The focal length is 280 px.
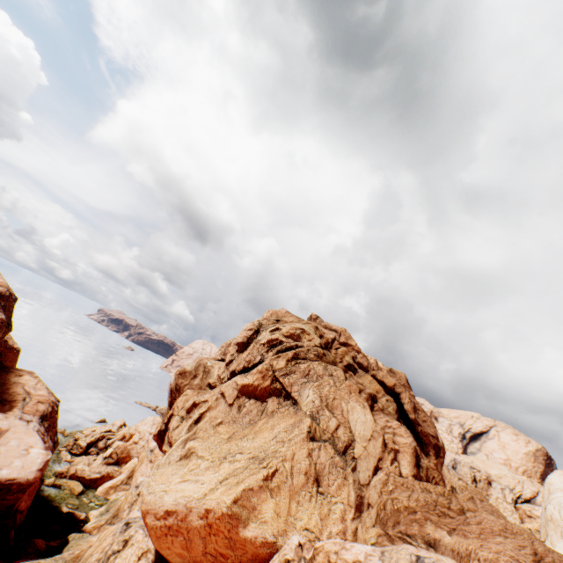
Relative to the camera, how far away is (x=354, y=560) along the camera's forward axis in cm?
1734

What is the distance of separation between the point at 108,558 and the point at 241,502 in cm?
1139

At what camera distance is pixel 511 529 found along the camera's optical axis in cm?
1998

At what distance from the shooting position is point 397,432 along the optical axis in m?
31.4

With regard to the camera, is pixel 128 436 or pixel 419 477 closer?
pixel 419 477

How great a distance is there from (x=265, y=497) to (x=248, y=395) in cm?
968

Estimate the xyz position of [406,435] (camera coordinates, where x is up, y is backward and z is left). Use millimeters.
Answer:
(-17220, -31578, -14062)

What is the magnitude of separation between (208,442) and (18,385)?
2334cm

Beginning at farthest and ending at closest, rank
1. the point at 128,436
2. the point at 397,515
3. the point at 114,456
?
the point at 128,436, the point at 114,456, the point at 397,515

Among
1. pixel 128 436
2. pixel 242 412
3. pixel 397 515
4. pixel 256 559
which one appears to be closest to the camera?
pixel 256 559

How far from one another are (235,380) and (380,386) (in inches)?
748

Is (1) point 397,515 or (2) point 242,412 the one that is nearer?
(1) point 397,515

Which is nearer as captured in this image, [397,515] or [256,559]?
[256,559]

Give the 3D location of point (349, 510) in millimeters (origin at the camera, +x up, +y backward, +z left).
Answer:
(-18723, -23000, -5570)

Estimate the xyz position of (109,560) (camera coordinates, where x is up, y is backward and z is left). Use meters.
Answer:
(-21.38, -21.55, 13.16)

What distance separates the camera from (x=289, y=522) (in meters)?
21.2

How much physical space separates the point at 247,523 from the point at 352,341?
23968 mm

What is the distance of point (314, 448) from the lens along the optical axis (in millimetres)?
25141

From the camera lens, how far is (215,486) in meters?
22.0

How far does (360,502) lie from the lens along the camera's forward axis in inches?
950

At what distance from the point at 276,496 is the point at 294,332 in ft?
54.5

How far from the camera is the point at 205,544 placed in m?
20.4

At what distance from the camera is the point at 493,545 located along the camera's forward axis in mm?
18047
